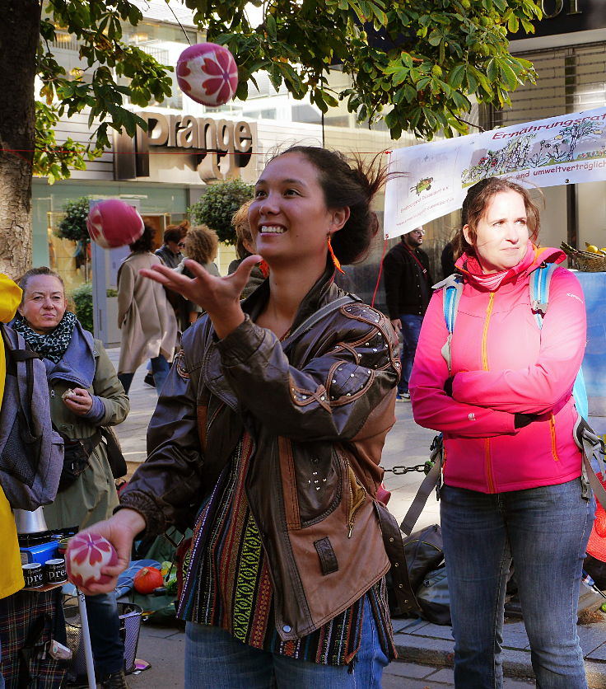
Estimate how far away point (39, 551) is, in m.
3.646
